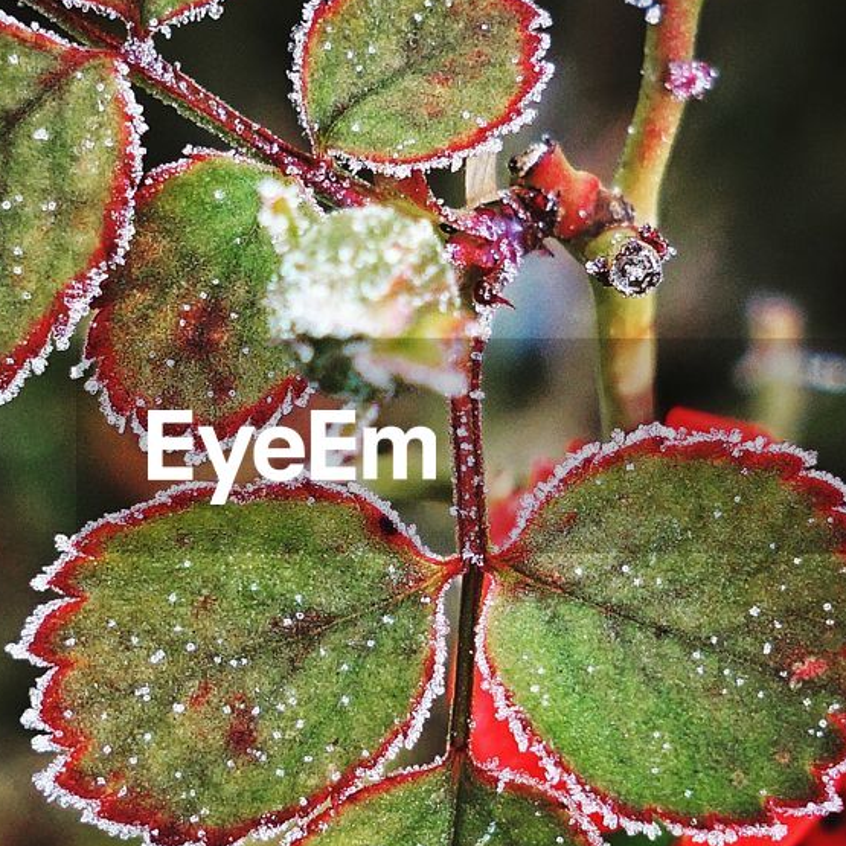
(1) In the actual world, the reddish stem near <468, 540> is how far from the plant stem near <653, 166>?
A) 60mm
B) 96mm
C) 37mm
D) 23mm
Solution: D)
(2) In the actual world, the spot at <621, 387> is how far from the spot at <148, 546>?
A) 57mm
B) 33mm
Solution: B)
(3) In the actual world, the spot at <547, 596> is how far from the spot at <709, 544>?
Solution: 9mm
(4) What's the camera's distance to the reddish stem near <468, 540>?
A) 213mm
B) 128mm
C) 77mm
Solution: B)
(5) is the camera less than 300mm away from the plant stem near <653, 166>
A) No
B) Yes
Solution: B)
(6) What distance separates the spot at <621, 387> from the camera?
A) 143mm
B) 72mm
C) 36mm
Solution: A)
